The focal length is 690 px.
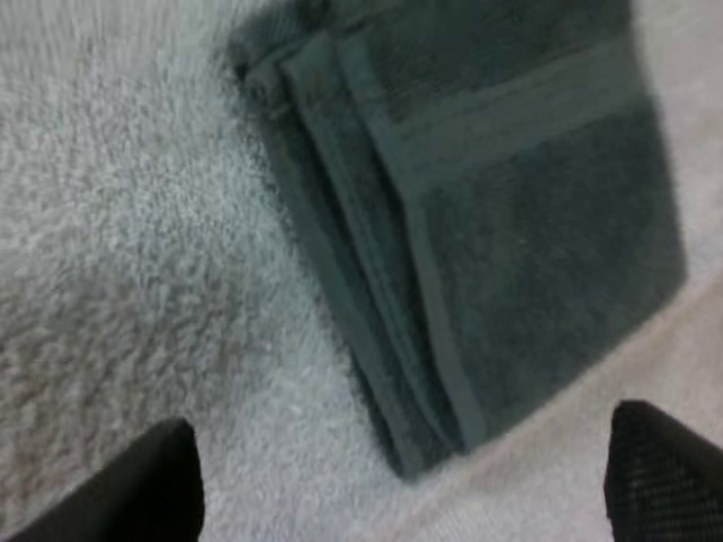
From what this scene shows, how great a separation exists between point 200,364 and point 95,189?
0.150 ft

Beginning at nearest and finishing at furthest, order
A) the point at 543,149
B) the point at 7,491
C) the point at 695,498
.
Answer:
the point at 695,498 < the point at 7,491 < the point at 543,149

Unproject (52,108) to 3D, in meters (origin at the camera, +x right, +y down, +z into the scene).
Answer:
(-0.068, -0.036, 0.146)

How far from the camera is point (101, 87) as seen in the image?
0.498ft

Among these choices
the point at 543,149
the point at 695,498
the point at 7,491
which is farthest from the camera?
the point at 543,149

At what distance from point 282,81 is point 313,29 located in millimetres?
18

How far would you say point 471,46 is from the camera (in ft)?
0.711

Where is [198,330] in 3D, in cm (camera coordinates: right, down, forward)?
(-4.2, 1.1, 16.3)

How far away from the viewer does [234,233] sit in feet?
0.555

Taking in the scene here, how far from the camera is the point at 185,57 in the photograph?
0.537 feet

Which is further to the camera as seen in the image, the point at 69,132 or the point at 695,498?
the point at 69,132

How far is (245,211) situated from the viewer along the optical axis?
17.1 cm

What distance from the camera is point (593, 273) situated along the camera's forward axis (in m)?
0.251

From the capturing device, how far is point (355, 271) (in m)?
0.189

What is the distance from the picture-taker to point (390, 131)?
0.196 metres

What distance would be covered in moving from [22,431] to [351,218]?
9.3 centimetres

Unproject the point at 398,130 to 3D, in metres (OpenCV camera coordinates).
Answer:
(0.006, -0.044, 0.198)

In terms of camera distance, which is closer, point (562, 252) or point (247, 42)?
point (247, 42)

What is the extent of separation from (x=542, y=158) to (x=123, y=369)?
0.152m

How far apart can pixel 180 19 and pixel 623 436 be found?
13.5 centimetres

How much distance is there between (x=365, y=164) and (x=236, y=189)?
3.9 centimetres

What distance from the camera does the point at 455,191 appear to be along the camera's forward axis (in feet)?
0.690

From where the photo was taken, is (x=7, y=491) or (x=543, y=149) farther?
(x=543, y=149)
